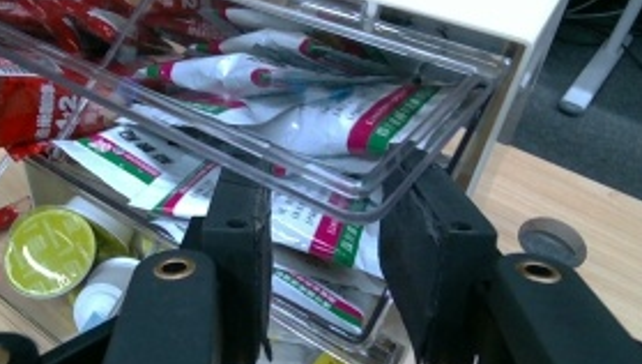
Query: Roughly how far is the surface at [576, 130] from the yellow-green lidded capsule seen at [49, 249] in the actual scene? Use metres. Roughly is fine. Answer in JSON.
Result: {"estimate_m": 1.42}
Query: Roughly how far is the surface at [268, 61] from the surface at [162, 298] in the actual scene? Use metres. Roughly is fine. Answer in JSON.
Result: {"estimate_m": 0.12}
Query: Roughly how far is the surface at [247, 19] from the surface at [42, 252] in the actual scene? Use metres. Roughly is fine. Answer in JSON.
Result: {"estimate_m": 0.19}
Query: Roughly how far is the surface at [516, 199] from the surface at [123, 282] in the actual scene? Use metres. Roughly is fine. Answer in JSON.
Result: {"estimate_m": 0.32}
